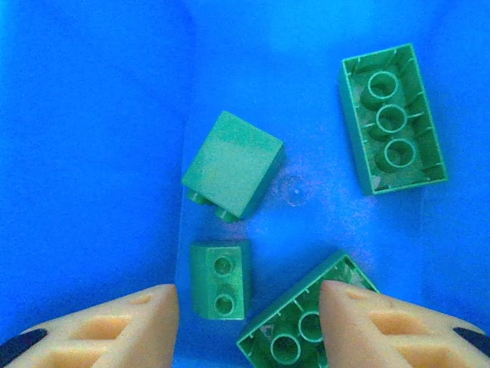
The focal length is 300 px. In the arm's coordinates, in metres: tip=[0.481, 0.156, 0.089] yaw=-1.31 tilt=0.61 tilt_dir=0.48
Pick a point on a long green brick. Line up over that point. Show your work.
Long green brick: pixel (285, 336)
Where the gripper would land: (267, 270)
Offset right in the picture ≈ 0.008 m
Offset up in the picture ≈ -0.029 m
Picture right, in the arm's axes = (cos(yaw), sin(yaw)) = (cos(-1.31), sin(-1.31)) = (0.258, -0.966)
Picture up, in the arm's axes = (-sin(yaw), cos(yaw)) = (0.966, 0.258)
Move = offset right × picture right + offset up × picture up = 0.008 × (0.258, -0.966) + (-0.029) × (0.966, 0.258) = (-0.026, -0.015) m
Target = tip + move = (0.481, 0.156) + (-0.026, -0.015) = (0.455, 0.141) m
Distance to move = √((-0.026)² + (-0.015)²) = 0.030 m
Lined up to begin with (within 0.02 m)? 0.030 ≥ 0.02, so no
